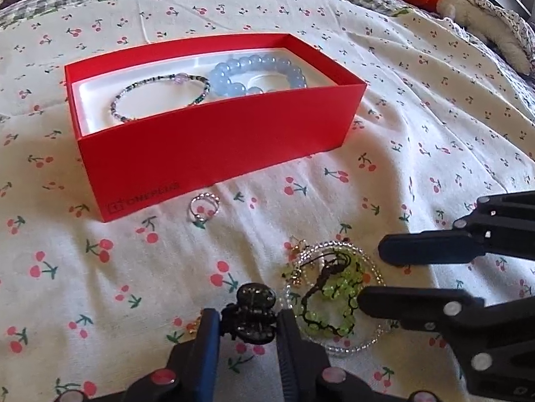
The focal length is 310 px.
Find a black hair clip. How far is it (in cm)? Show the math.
Pixel: (251, 309)
Edge pixels: (221, 311), (276, 315)
Size in pixels = sqrt((276 - 221)^2 + (315 - 311)^2) = 55 px
Real size ≈ 2.2 cm
Distance from the camera = focal length * real size / size in pixels = 310 * 2.2 / 55 = 12.4 cm
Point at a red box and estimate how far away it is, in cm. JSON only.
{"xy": [220, 149], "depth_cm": 15.7}
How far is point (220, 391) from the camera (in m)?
0.119
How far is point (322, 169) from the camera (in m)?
0.196
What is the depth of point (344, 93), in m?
0.168
